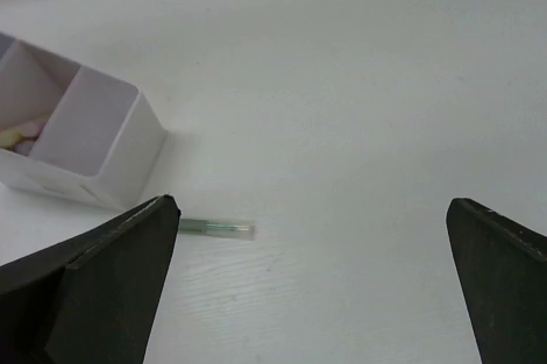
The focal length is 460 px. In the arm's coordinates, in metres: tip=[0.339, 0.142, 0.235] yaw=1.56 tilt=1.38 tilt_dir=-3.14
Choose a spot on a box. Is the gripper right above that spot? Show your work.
Box: pixel (115, 157)
Spot straight below the gripper: (330, 322)
Error right in the image ≈ -0.171 m
Error up in the image ≈ 0.118 m
Image right, in the arm's axes = (cos(yaw), sin(yaw)) = (cos(1.56), sin(1.56)) = (0.011, 1.000)
Image up, in the arm's axes = (-sin(yaw), cos(yaw)) = (-1.000, 0.011)
Move = error right × image right + error up × image up = -0.171 × (0.011, 1.000) + 0.118 × (-1.000, 0.011) = (-0.120, -0.170) m
Target = tip + move = (0.339, 0.142) + (-0.120, -0.170) = (0.219, -0.028) m
Length of the move = √((-0.120)² + (-0.170)²) = 0.208 m
Lined up (within 0.02 m)? 0.208 ≥ 0.02, so no
